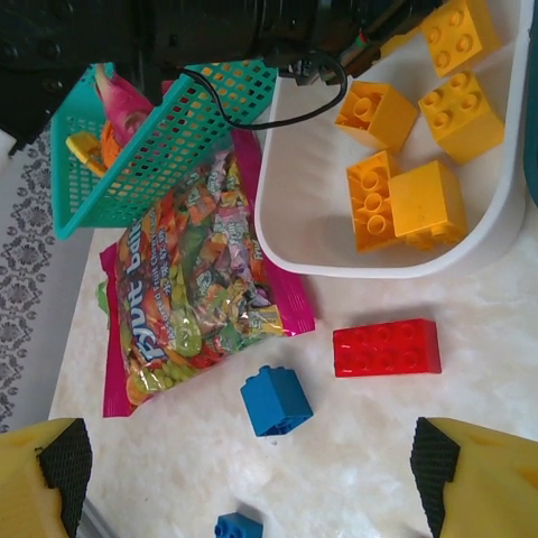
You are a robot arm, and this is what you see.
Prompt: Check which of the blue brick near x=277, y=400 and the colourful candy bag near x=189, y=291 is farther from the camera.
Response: The colourful candy bag.

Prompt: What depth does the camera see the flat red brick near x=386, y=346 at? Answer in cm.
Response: 27 centimetres.

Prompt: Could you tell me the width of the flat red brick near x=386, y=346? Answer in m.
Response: 0.03 metres.

